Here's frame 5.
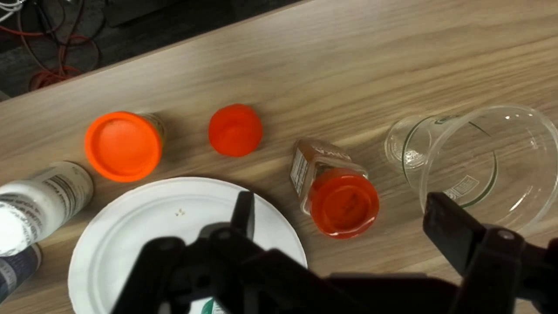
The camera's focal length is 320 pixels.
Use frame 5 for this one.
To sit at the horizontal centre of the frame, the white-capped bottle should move right.
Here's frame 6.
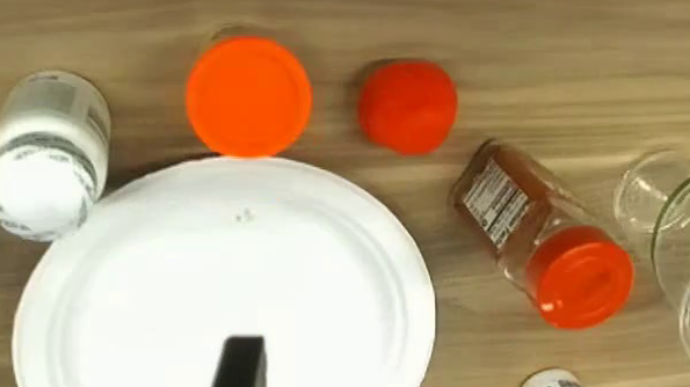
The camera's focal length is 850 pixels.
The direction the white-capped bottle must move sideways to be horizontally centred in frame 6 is right.
